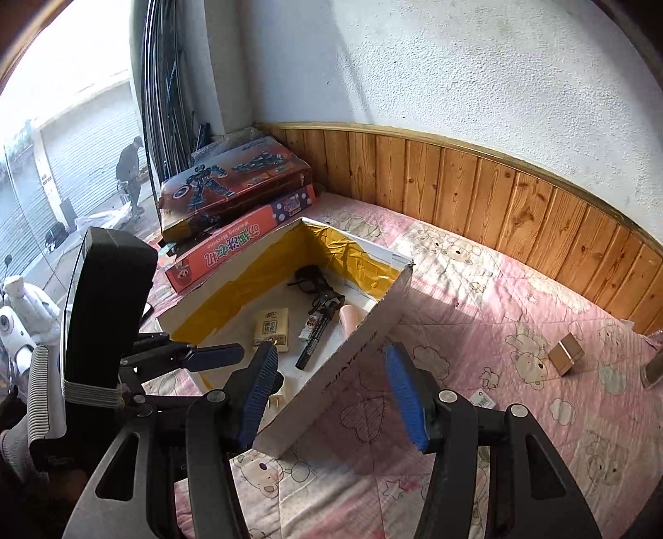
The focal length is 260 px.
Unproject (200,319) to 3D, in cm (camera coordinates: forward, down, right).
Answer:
(35.8, 5.9, -20.5)

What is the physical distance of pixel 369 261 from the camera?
15.60 inches

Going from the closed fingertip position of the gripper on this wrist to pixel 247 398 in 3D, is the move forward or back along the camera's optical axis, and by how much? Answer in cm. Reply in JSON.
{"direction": "back", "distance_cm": 5.2}

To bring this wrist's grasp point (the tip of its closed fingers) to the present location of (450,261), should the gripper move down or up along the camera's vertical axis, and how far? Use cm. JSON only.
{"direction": "up", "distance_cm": 8.0}

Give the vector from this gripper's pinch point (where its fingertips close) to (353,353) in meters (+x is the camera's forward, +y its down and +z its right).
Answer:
(0.150, 0.045, 0.024)

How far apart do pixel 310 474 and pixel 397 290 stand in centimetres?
26.1

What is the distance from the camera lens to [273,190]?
0.644 meters

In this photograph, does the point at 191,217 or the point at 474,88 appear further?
the point at 191,217

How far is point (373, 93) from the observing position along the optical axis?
50.5cm

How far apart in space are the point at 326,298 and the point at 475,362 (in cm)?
26.0

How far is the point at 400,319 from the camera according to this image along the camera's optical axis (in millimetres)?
404

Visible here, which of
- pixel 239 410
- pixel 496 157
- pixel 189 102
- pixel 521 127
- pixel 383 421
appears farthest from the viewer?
pixel 189 102

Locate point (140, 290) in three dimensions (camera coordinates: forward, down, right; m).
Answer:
(0.063, 0.003, -0.060)

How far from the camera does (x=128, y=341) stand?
64mm

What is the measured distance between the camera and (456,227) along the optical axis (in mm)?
580

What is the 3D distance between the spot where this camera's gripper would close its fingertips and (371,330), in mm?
175

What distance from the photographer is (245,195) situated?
2.008 ft

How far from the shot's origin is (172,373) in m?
0.355

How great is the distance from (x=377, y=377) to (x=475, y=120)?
0.536 m

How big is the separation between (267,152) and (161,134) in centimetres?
48.4

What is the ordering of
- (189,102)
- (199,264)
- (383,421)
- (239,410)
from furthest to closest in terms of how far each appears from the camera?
(189,102) → (199,264) → (383,421) → (239,410)

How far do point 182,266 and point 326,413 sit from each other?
1.392 ft

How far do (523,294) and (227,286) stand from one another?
22.15 inches

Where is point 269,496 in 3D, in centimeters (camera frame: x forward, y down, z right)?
(22.2, 26.3, -7.6)

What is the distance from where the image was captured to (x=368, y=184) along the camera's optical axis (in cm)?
69.1

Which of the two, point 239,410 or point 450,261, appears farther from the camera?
point 450,261
